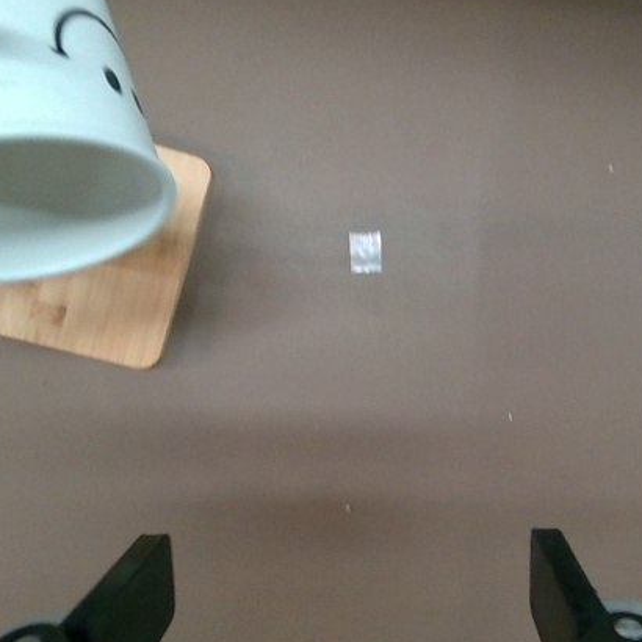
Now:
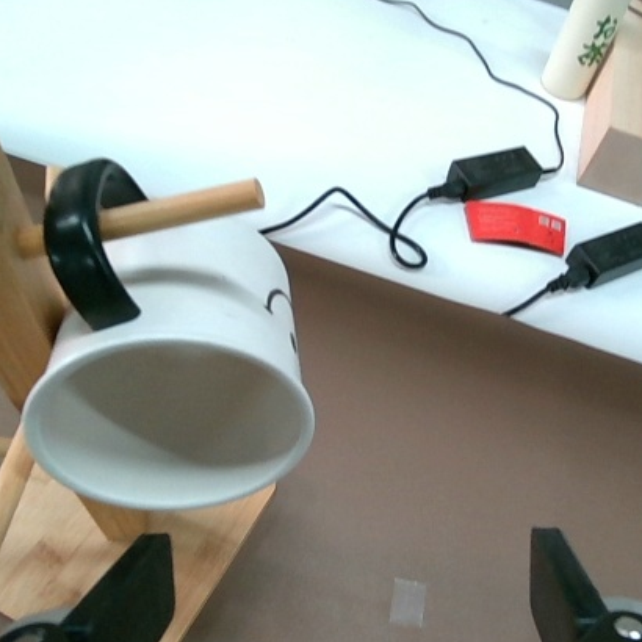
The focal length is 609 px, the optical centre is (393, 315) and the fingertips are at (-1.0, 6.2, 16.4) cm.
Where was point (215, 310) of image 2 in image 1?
out of view
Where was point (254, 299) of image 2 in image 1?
[33, 44]
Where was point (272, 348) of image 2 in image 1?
[79, 109]
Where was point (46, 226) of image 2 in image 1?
out of view
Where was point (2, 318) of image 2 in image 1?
out of view
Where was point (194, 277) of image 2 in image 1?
out of view
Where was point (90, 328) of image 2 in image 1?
out of view
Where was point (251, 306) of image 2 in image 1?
[31, 56]
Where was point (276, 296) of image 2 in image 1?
[69, 23]
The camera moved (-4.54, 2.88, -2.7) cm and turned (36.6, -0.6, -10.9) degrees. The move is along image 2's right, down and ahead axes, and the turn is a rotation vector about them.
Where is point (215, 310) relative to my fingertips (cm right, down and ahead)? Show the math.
In image 1: out of view, so can't triangulate
Depth by eye ≈ 19.9 cm
Right of the camera = (x - centre x) · depth / focal length = (215 - 393) · 19.9 / 609 = -5.8 cm
Down from the camera = (y - centre y) · depth / focal length = (310 - 315) · 19.9 / 609 = -0.2 cm
Offset = (right, down, depth) - fingertips = (-5.8, -0.2, 19.9) - (-1.0, 6.2, 16.4) = (-4.8, -6.4, 3.5) cm
Between the fingers? no
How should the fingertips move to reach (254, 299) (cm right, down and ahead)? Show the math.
In image 1: (33, 44)
Lens distortion: small
With the camera's turn undone = (33, 44) rotated by (-36.6, 0.6, 10.9) degrees = (91, 393)
Disparity in x = 91 - 254 = -163 px
Pixels from centre = 91 - 393 = -302 px
Depth = (focal length · move right - pixels from centre · move ahead) / disparity = (609 · (-4.54) - (-302) · (-2.7)) / (-163) = (-2764.86 - 815.4) / (-163) = -3580.26 / (-163) = 22.0 cm
Right of the camera = (x - centre x) · depth / focal length = (254 - 393) · 22.0 / 609 = -5.0 cm
Down from the camera = (y - centre y) · depth / focal length = (299 - 315) · 22.0 / 609 = -0.6 cm
Offset = (right, down, depth) - fingertips = (-5.0, -0.6, 22.0) - (-1.0, 6.2, 16.4) = (-4.0, -6.8, 5.6) cm
Between the fingers? no
